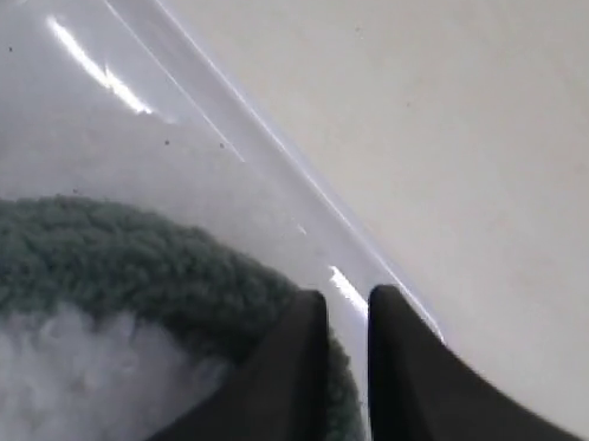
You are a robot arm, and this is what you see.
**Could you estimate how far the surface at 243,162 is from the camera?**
Approx. 25.6 cm

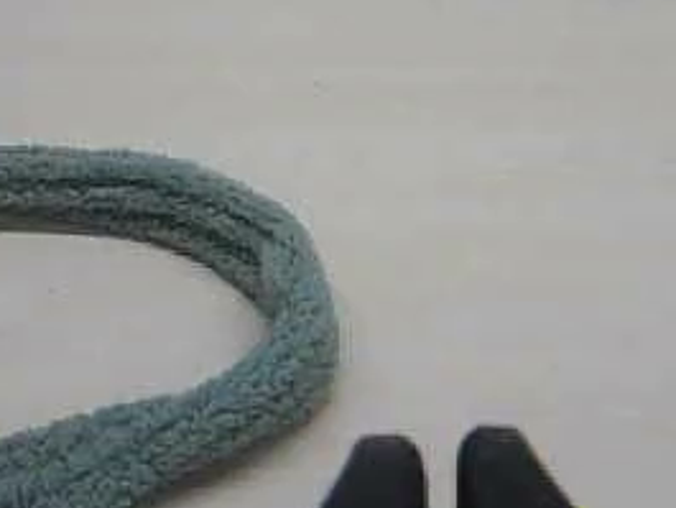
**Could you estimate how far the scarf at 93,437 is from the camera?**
Approx. 36.2 cm

